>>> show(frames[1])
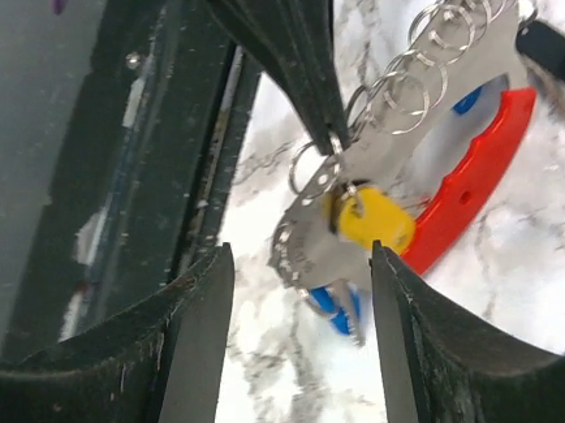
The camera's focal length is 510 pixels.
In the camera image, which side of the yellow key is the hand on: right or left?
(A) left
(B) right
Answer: (A) left
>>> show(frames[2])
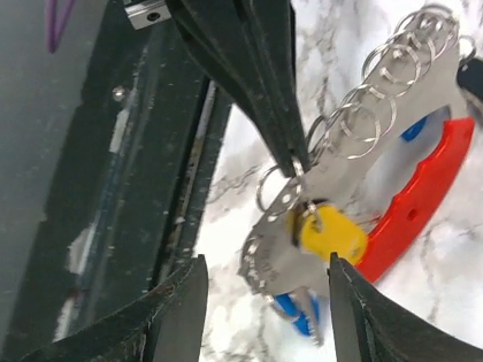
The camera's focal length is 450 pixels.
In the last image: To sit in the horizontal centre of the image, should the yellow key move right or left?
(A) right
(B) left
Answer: (B) left
